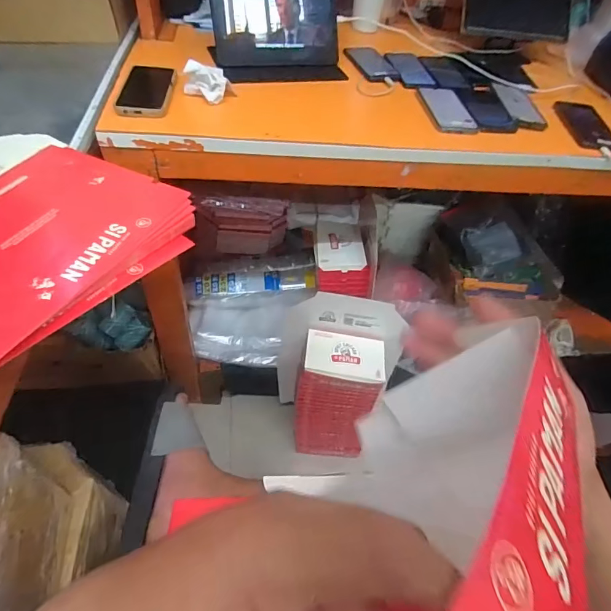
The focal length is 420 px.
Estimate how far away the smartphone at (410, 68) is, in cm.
92.2
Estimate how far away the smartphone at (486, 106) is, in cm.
81.9
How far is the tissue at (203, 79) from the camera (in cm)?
71.8
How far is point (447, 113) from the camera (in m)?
0.80
